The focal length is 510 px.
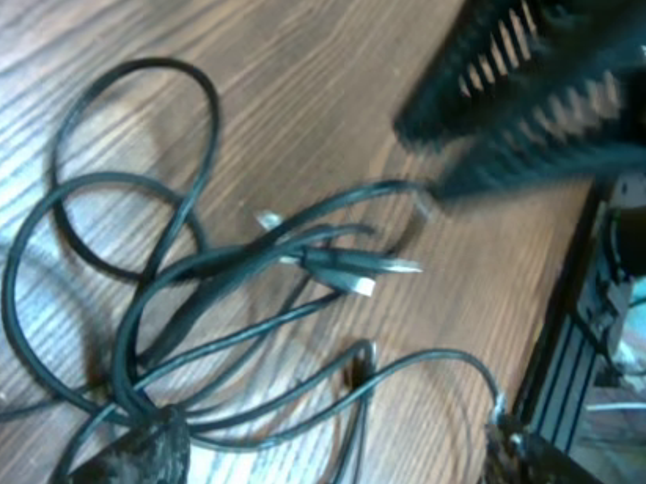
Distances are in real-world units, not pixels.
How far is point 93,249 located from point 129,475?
0.563 ft

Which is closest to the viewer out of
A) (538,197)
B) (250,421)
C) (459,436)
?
(250,421)

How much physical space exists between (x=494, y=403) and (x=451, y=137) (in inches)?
10.68

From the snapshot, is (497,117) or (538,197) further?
(538,197)

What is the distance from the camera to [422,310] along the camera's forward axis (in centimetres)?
33.1

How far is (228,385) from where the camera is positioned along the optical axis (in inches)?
9.76

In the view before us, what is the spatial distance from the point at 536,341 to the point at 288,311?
23.0cm

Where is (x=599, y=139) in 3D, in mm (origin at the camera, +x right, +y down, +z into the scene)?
(79, -29, 143)

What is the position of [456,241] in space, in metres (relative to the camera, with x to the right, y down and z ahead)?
(0.096, 0.000, 0.361)

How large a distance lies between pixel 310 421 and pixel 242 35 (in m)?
0.213

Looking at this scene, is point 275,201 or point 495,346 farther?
point 495,346

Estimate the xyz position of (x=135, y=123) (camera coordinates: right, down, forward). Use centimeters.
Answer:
(-8.7, -5.5, 24.2)

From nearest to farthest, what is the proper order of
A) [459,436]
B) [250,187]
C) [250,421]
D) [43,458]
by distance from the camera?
[43,458], [250,421], [250,187], [459,436]

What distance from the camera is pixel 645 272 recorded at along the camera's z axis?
0.401 metres

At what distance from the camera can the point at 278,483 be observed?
0.255m

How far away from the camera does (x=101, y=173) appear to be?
229 mm

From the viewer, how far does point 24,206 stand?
211 millimetres

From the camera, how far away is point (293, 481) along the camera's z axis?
260 millimetres

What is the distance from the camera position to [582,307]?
39.6 centimetres

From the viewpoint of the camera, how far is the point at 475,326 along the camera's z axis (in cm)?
36.0

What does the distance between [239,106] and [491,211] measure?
8.40 inches

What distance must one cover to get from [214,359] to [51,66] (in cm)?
14.8

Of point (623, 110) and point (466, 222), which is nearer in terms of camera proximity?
point (623, 110)
